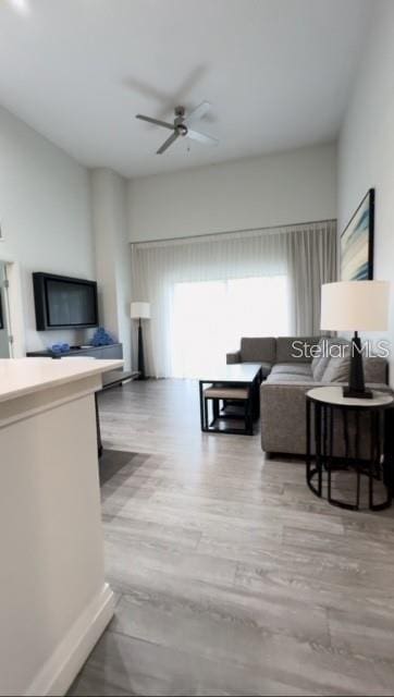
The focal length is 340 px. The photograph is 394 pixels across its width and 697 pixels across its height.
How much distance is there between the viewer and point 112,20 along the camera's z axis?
9.59ft

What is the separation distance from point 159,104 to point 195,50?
901 mm

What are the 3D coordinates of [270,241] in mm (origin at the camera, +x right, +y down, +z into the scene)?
(1240, -1809, 5652)

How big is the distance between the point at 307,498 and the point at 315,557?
20.5 inches

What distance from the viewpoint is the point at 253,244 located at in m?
5.76

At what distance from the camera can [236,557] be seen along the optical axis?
1628 mm

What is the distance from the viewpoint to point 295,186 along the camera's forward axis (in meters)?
5.44

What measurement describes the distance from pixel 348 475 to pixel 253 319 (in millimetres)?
3751

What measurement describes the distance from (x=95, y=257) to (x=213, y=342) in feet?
8.55

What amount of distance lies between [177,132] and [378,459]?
3.94 meters

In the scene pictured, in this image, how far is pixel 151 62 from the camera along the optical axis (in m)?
3.40

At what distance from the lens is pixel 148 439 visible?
3.23m

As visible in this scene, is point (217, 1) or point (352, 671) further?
point (217, 1)

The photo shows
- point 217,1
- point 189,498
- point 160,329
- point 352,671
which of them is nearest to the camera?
point 352,671

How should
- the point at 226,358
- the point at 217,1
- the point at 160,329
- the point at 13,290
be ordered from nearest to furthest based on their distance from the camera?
the point at 217,1 < the point at 13,290 < the point at 226,358 < the point at 160,329

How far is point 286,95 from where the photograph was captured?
3990 mm

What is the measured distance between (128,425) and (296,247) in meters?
3.91

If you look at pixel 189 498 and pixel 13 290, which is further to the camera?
pixel 13 290

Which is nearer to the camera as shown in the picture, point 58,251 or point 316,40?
point 316,40

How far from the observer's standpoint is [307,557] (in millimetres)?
1613

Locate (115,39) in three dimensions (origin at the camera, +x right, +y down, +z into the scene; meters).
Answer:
(-0.76, -2.88, 3.13)

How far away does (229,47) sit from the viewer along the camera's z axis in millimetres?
3260

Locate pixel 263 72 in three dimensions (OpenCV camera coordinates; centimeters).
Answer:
(72, -297, 361)
